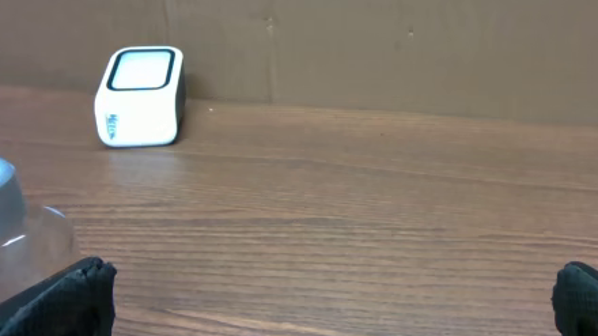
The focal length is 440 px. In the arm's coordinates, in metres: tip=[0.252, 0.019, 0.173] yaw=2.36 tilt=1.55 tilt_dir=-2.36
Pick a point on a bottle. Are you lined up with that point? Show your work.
Bottle: at (4, 242)
Spot straight below the gripper: below the picture
Offset right in the picture ≈ -0.138 m
Offset up in the picture ≈ 0.068 m
Picture right, in the arm's axes = (cos(yaw), sin(yaw)) = (cos(2.36), sin(2.36)) = (-0.710, 0.704)
Picture up, in the arm's axes = (-sin(yaw), cos(yaw)) = (-0.704, -0.710)
Move = offset right × picture right + offset up × picture up = -0.138 × (-0.710, 0.704) + 0.068 × (-0.704, -0.710) = (0.050, -0.145) m
Goal = tip + move = (0.252, 0.019) + (0.050, -0.145) = (0.302, -0.126) m
Length of the move = √(0.050² + (-0.145)²) = 0.153 m
Lined up (within 0.02 m)? 0.153 ≥ 0.02, so no
